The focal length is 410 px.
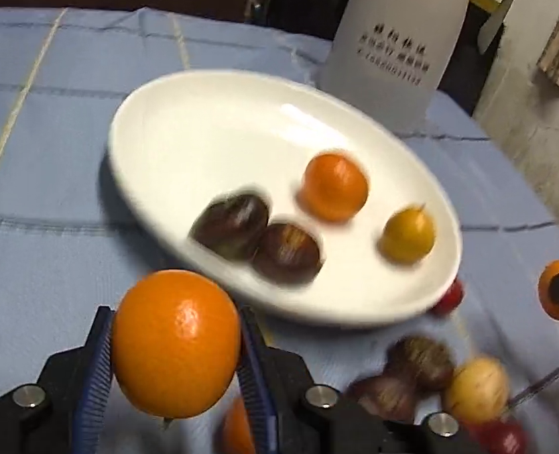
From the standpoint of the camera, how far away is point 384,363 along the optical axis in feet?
0.749

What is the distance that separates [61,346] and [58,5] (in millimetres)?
1051

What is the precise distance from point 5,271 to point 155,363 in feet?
0.453

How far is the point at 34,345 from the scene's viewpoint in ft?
0.517

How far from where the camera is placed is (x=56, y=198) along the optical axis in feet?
0.734

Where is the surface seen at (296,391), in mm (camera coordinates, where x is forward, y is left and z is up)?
(83, -5, -35)

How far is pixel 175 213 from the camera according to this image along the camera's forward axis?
241 mm

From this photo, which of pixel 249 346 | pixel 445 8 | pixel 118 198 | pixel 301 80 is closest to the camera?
pixel 249 346

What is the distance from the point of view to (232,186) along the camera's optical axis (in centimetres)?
28.3

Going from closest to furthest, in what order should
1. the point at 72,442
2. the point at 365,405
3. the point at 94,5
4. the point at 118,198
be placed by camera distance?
the point at 72,442
the point at 365,405
the point at 118,198
the point at 94,5

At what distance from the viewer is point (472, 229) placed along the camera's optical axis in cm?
38.3

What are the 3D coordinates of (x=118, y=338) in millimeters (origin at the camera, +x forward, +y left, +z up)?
(97, 40, -29)

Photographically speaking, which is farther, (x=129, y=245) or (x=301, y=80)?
(x=301, y=80)

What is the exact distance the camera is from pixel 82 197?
23.2 cm

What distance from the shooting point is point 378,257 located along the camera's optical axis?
283mm

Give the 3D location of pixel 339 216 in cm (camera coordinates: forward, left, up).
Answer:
(28.0, -4.1, 0.7)

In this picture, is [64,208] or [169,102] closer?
[64,208]

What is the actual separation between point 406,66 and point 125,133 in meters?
0.320

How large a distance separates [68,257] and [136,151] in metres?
0.084

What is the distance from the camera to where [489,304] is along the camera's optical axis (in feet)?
1.015

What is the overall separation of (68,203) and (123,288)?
0.231ft

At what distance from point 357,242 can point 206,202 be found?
10.8 cm
